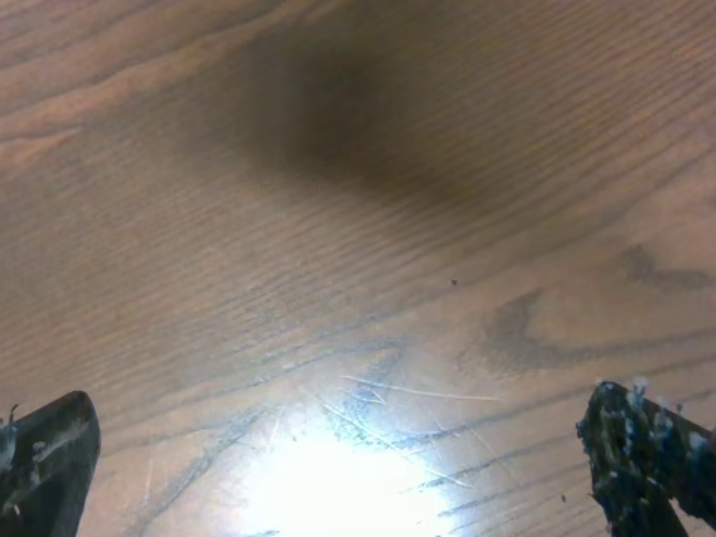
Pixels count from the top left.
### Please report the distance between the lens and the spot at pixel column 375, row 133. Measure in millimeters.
Roughly 257 mm.

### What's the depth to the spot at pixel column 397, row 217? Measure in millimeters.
Roughly 256 mm.

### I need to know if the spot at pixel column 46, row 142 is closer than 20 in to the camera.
Yep.

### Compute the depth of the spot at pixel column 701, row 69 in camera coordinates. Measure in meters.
Roughly 0.257 m.

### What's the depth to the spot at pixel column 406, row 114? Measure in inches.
Roughly 10.1 in.

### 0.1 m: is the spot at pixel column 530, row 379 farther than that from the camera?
Yep.

